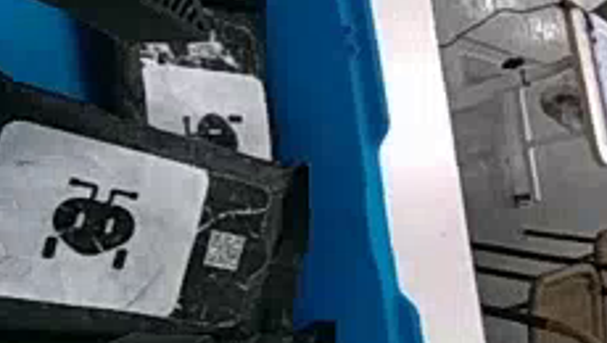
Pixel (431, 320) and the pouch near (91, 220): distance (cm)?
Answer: 26.6 centimeters
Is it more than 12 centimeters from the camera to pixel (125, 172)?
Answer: yes
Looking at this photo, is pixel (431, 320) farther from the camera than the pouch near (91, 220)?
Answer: yes
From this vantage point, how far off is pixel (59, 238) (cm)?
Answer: 20.8 centimeters
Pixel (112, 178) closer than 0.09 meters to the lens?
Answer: no
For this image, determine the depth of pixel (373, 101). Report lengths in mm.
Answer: 281 millimeters
